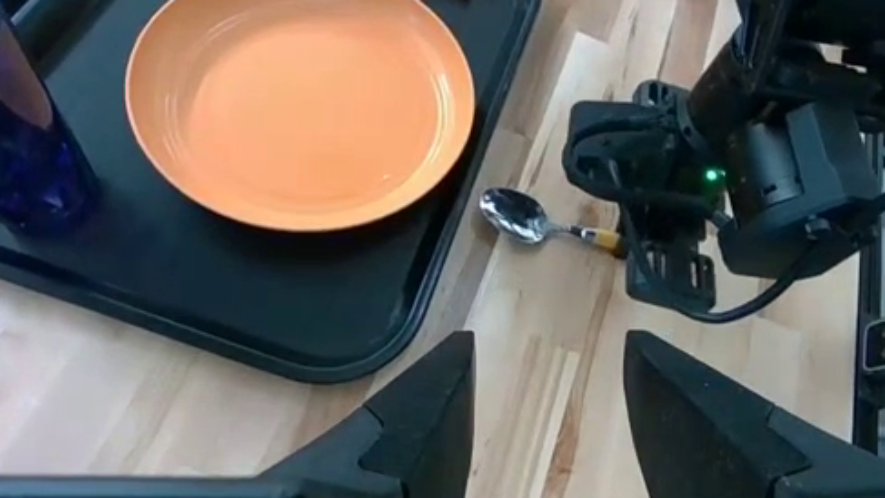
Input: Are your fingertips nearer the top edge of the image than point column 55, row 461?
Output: yes
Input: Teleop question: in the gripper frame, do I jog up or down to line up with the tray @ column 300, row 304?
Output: down
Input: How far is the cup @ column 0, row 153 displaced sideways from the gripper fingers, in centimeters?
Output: 28.4 cm to the left
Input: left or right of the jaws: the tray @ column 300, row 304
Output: left
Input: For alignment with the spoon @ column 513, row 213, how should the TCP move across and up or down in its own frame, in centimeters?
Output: 0.4 cm to the left / 7.1 cm down
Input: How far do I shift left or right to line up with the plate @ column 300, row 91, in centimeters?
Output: 17.7 cm to the left
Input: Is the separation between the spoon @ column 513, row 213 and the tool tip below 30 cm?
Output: no
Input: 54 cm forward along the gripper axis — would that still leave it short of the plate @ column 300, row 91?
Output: no
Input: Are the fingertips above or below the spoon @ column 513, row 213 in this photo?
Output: below
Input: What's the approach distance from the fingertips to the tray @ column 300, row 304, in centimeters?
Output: 27.9 cm
